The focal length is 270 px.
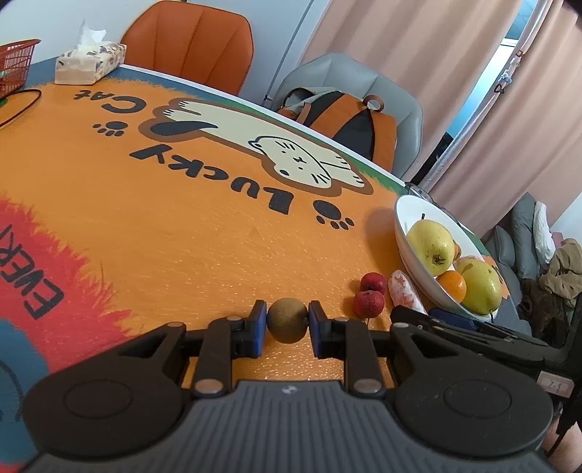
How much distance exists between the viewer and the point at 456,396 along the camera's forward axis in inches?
1.91

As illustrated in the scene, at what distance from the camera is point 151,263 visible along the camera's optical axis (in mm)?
174

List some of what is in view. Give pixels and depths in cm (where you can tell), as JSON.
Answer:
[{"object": "worktop", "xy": [164, 226], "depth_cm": 20.0}, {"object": "small round brown fruit", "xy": [287, 320], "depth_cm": 13.6}, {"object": "peeled citrus segment", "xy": [404, 291], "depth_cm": 23.9}, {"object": "white bowl", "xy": [404, 226]}]

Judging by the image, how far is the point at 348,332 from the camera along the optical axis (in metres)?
0.094

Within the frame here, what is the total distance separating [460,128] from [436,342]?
181.8 centimetres

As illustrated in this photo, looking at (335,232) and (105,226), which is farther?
(335,232)

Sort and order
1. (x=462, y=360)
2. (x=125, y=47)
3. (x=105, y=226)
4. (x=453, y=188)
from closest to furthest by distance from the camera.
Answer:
1. (x=462, y=360)
2. (x=105, y=226)
3. (x=125, y=47)
4. (x=453, y=188)

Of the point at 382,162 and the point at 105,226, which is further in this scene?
the point at 382,162

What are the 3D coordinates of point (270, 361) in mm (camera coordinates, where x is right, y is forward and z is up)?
(-12, 165, -78)

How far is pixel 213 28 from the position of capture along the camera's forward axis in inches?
28.08

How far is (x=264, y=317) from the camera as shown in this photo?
0.130 metres

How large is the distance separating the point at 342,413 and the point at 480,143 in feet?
6.034

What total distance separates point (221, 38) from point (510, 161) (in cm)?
184.3

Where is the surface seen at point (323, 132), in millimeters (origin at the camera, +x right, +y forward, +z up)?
(90, 659, 285)

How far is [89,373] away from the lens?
2.09 inches

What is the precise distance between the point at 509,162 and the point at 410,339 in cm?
199.6

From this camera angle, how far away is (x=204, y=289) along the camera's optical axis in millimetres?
181

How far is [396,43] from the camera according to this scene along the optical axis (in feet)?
3.509
